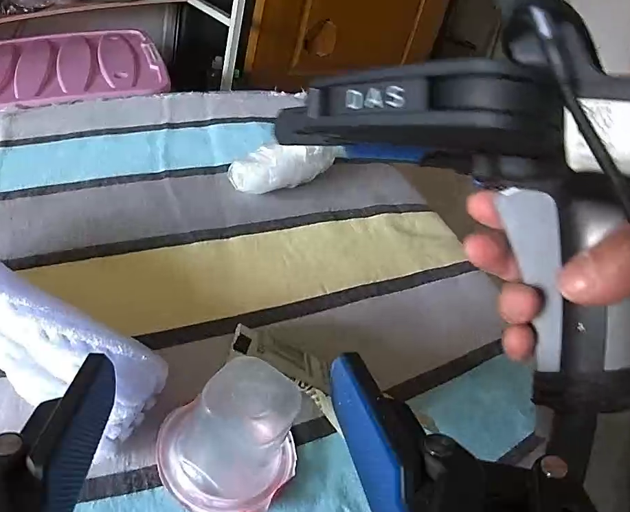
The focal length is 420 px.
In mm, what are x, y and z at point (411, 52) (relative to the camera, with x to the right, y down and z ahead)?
(387, -734, 1410)

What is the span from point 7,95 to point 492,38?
3.701 m

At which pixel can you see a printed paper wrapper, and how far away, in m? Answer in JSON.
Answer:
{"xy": [282, 352], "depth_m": 0.142}

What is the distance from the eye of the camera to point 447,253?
24.5 centimetres

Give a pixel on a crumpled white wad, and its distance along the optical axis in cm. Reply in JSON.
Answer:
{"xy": [282, 167], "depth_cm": 22.8}

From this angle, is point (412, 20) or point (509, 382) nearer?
point (509, 382)

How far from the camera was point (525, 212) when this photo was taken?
131 millimetres

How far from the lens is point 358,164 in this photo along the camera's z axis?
28.5cm

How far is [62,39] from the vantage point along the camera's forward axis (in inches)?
30.00

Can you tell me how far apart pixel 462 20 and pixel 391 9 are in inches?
80.83

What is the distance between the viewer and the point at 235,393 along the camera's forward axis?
0.355ft

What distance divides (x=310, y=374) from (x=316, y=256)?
80 mm

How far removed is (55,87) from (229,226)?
63.5cm

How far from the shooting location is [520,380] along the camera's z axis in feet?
0.634

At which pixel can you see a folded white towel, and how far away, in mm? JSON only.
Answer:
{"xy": [21, 308], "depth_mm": 111}

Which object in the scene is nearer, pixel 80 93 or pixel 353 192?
pixel 353 192

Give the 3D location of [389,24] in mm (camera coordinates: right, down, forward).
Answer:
(283, -758, 1250)

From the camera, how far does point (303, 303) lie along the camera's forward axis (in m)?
0.187

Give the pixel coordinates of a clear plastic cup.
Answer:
(234, 431)

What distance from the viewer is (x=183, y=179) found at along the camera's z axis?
0.223 metres
